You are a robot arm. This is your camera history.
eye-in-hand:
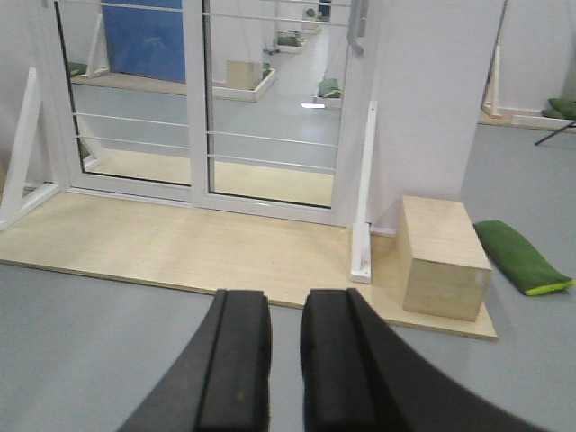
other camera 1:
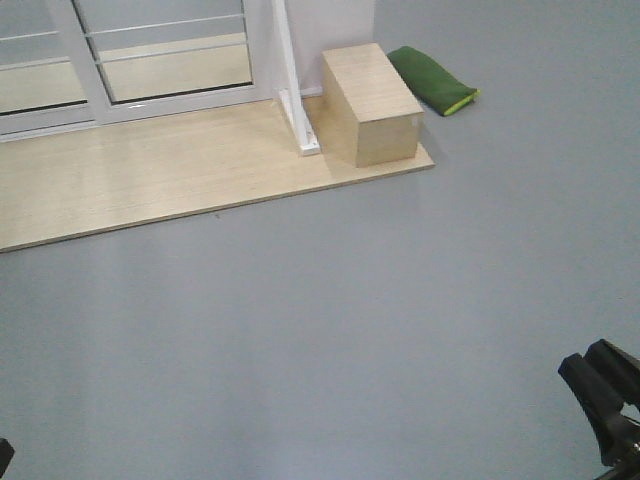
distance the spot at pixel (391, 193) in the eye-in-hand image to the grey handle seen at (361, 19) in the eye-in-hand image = 0.70 m
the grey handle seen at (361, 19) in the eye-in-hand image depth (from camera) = 1.62 m
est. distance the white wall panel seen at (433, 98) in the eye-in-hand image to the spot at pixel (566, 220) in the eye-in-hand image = 1.10 m
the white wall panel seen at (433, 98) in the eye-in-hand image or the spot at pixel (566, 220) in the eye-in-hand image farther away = the spot at pixel (566, 220) in the eye-in-hand image
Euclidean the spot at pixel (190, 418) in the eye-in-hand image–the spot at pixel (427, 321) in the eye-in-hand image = 1.49 m
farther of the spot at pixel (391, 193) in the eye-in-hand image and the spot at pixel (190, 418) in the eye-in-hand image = the spot at pixel (391, 193) in the eye-in-hand image
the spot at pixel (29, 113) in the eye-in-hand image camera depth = 1.91 m
